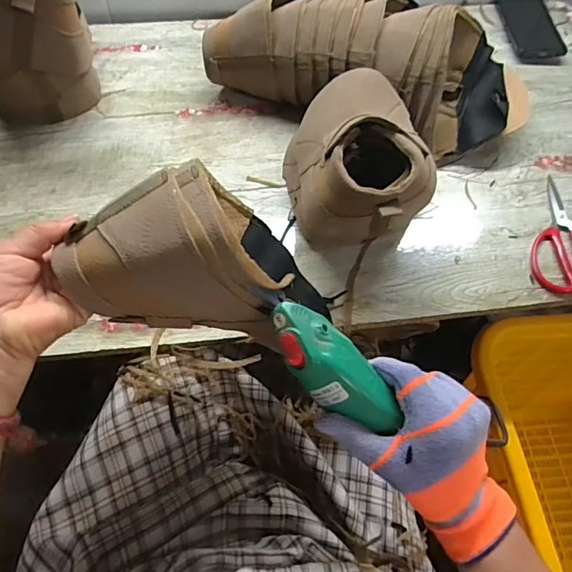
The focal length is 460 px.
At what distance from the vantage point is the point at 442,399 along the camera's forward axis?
1.062ft

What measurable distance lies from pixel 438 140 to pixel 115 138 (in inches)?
18.36

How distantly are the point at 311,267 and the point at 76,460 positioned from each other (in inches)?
13.18

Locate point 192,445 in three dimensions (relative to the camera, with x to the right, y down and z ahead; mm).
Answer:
(-103, 175, 502)

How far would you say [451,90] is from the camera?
68.2 centimetres

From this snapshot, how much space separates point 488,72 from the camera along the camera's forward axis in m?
0.695

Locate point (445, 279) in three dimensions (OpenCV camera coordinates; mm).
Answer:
(197, -8, 582)

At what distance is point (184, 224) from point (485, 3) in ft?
2.948

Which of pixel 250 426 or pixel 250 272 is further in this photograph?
pixel 250 426

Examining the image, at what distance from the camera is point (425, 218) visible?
639 mm

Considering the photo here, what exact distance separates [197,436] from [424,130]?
0.501 meters

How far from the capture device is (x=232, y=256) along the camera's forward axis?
0.990ft

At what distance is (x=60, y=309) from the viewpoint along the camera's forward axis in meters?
0.314

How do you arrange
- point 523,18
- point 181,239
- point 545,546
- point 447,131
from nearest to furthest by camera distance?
point 181,239, point 545,546, point 447,131, point 523,18

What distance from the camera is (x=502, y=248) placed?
24.11 inches

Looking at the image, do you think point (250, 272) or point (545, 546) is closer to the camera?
point (250, 272)

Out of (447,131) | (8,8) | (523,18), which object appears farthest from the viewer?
(523,18)

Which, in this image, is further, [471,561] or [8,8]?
[8,8]

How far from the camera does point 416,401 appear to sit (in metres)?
0.317

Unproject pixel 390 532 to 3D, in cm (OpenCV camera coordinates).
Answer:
(10.4, 24.7, 46.5)

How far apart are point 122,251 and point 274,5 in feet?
1.576

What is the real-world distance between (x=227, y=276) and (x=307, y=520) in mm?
284

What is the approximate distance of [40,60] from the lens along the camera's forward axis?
554 millimetres
